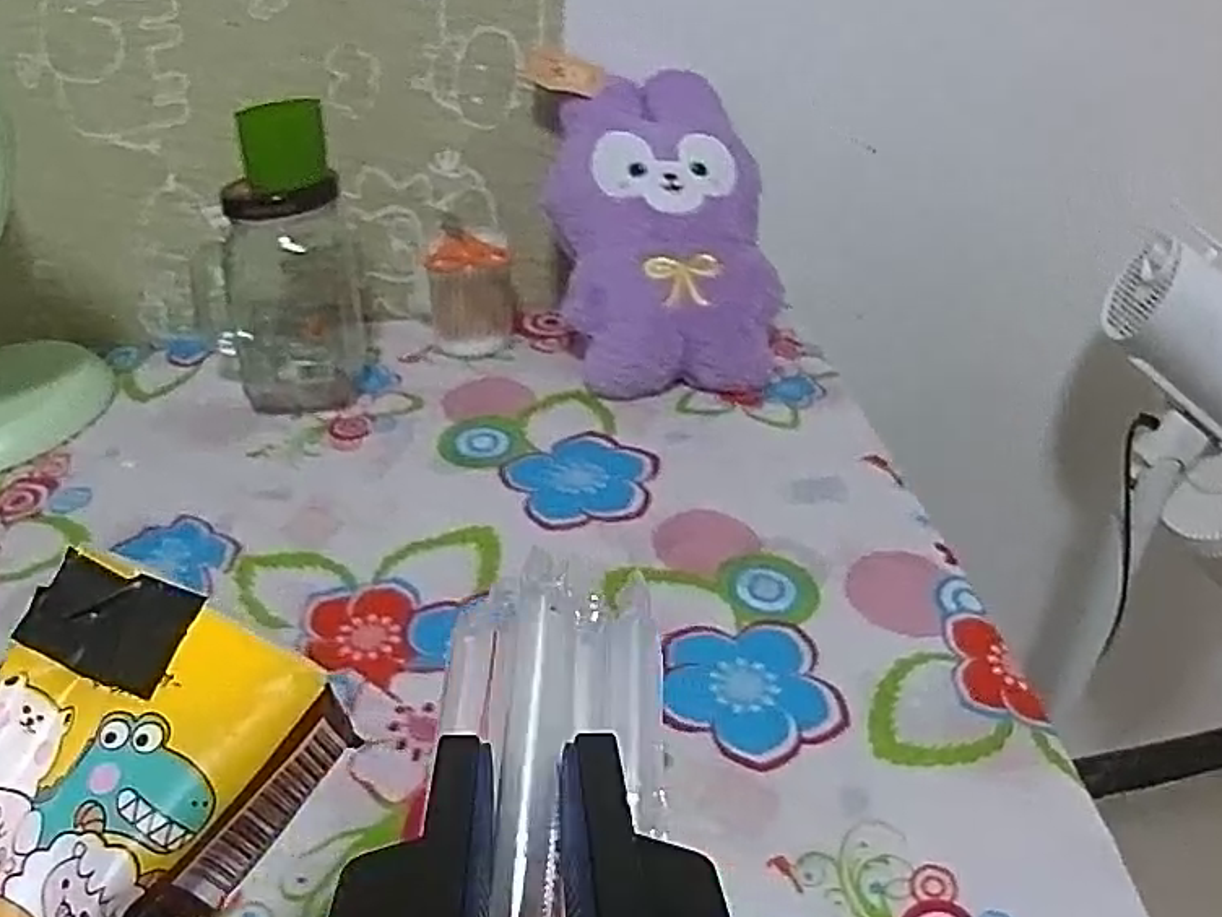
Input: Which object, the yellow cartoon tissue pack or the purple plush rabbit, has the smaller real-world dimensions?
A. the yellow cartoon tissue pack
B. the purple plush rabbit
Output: A.
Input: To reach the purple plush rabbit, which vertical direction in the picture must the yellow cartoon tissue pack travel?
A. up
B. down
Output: A.
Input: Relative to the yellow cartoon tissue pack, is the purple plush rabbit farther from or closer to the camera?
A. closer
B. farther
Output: B.
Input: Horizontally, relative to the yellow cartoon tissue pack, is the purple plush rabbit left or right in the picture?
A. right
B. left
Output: A.
